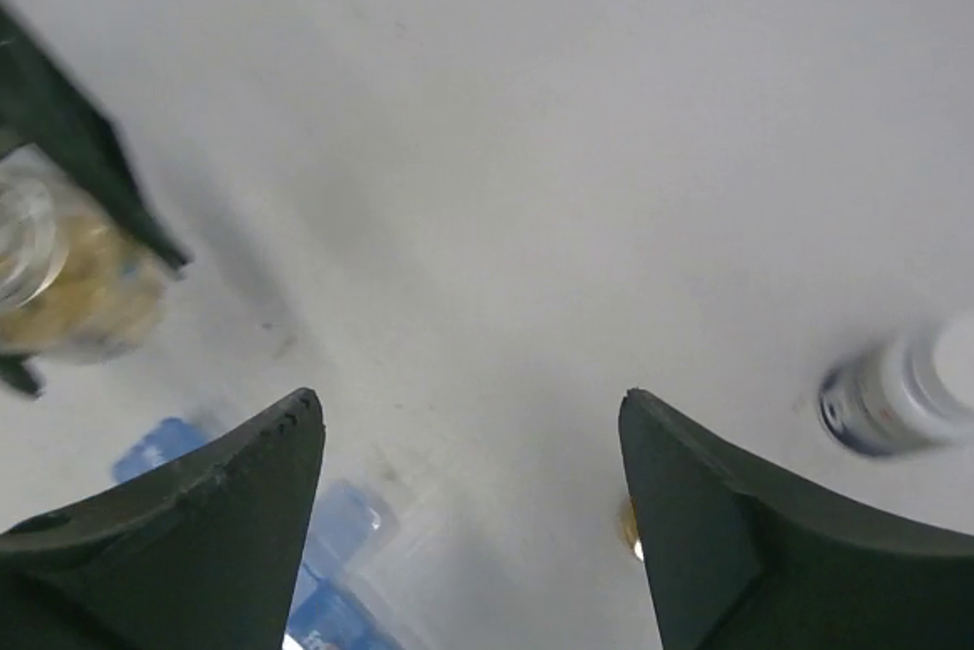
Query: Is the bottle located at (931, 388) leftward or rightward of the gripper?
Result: right
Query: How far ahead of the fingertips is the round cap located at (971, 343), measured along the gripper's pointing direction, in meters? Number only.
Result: 0.067
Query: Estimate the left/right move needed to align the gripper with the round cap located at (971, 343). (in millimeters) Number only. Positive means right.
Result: 184
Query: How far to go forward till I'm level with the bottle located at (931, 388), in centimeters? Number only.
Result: 5.5
